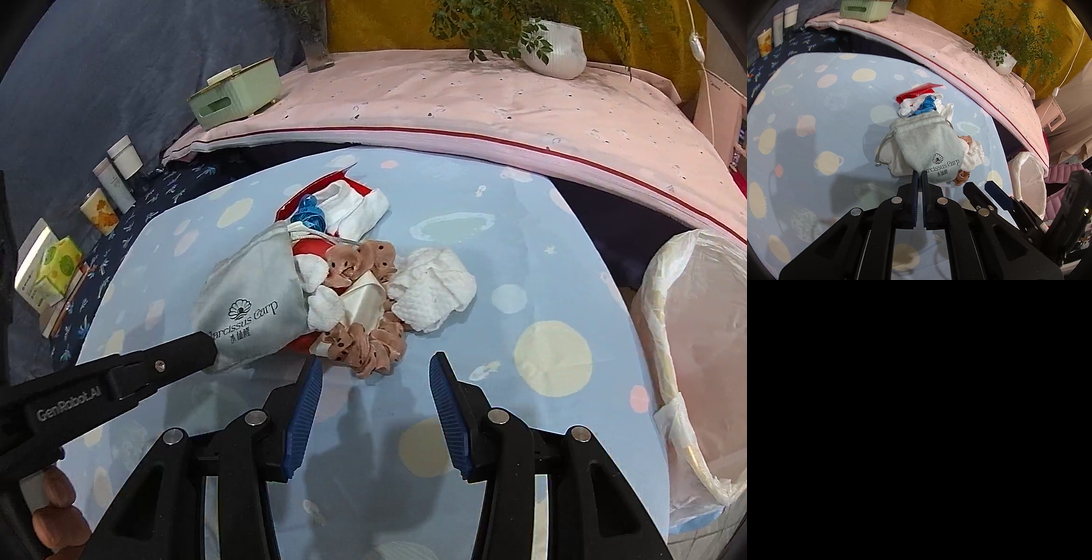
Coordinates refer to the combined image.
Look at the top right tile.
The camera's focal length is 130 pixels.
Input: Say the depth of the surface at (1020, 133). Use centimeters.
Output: The surface at (1020, 133) has a depth from the camera of 34.5 cm.
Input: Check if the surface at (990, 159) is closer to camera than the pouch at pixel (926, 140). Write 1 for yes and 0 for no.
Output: 0
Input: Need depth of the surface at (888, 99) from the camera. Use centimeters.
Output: From where the picture was taken, the surface at (888, 99) is about 23.4 cm away.
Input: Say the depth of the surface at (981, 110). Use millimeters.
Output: The range from the camera to the surface at (981, 110) is 345 mm.
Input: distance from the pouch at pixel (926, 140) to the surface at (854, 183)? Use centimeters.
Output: A string stretched from the pouch at pixel (926, 140) to the surface at (854, 183) would measure 10.7 cm.
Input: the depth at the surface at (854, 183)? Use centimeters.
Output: The z-distance from the camera to the surface at (854, 183) is 15.1 cm.
